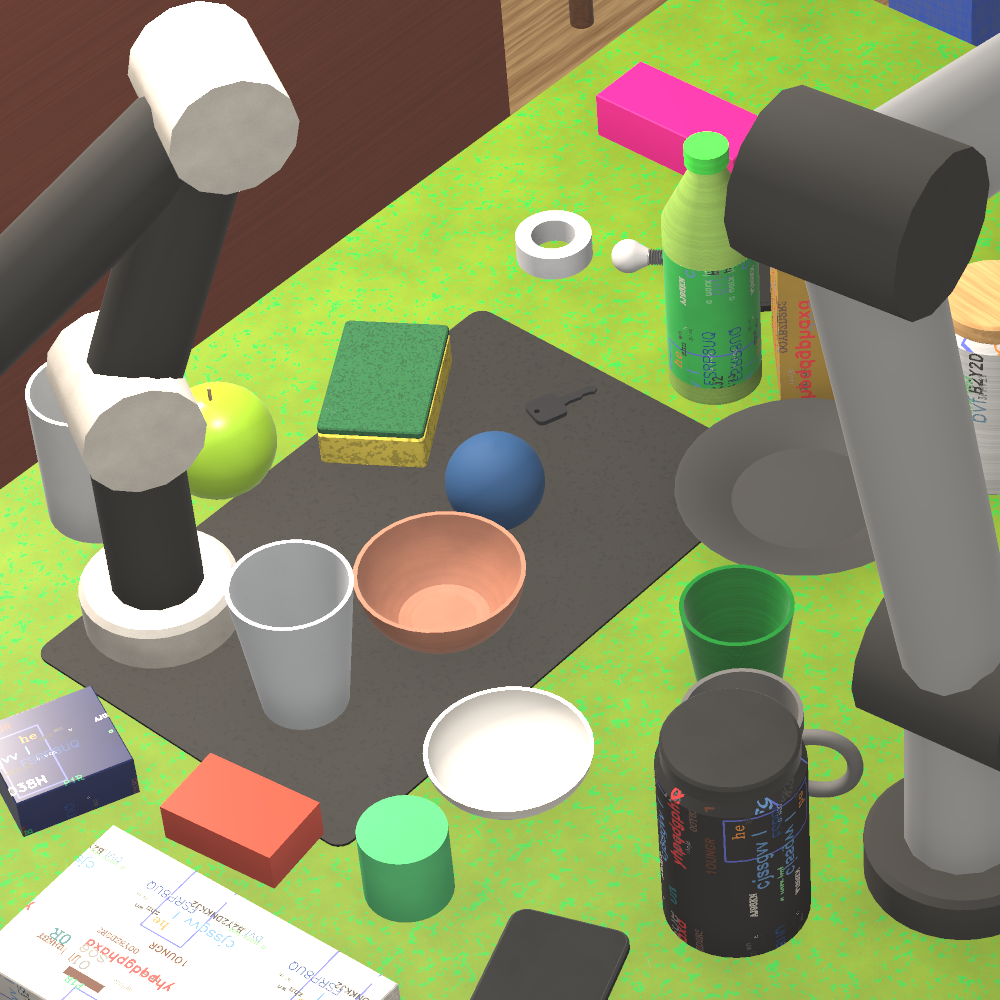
### how far away is the jar seen at <733, 823> from the camera in this shot
[metres]
In this image, the depth of the jar seen at <733, 823> is roughly 2.25 meters.

### For the surface at <812, 154> and the key seen at <554, 405>, whose distance to the camera is larger?
Checking the surface at <812, 154> against the key seen at <554, 405>, the farther from the camera turns out to be the key seen at <554, 405>.

### The box seen at <62, 761> and the surface at <74, 311>: which of them is farther from the lens?
Depth comparison of the box seen at <62, 761> and the surface at <74, 311>: the farther is the surface at <74, 311>.

### Which has the larger depth value, the block seen at <666, 116> or the surface at <155, 879>?
When the block seen at <666, 116> and the surface at <155, 879> are compared by camera distance, the farther is the block seen at <666, 116>.

### What is the distance between the camera and the surface at <758, 582>? [metres]
The depth of the surface at <758, 582> is 2.47 meters.

